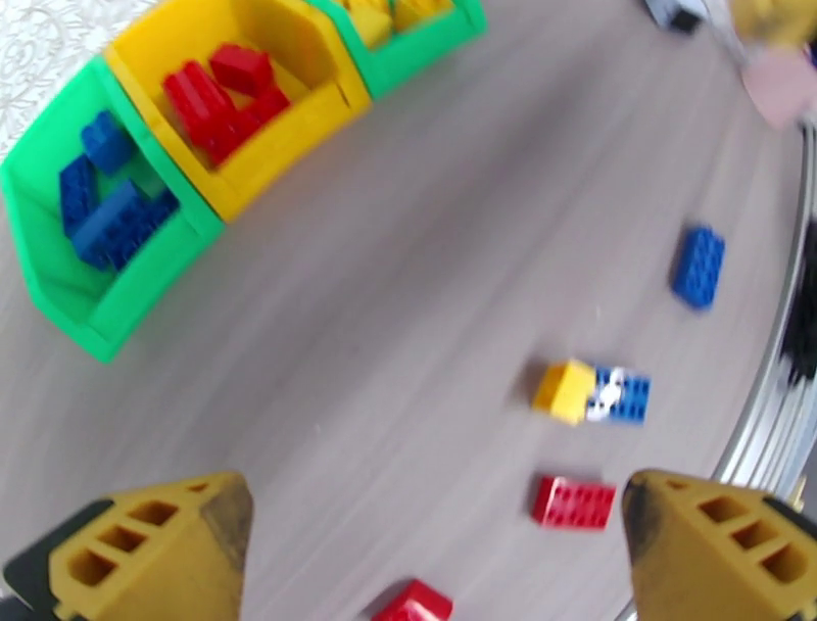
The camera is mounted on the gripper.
Which half of the photo would a careless crop have to discard to lose the red four-stud plastic brick near (239, 67), left or right? Return JSON.

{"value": "left"}

On a slide of this picture viewed from its printed side, which way from the red four-stud plastic brick near (239, 67) is the red lego near (568, 503), left or right? Return JSON.

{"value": "right"}

If someone accidentally deleted half the image and the red lego near (568, 503) vanished, which half went, right or left? Return JSON.

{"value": "right"}

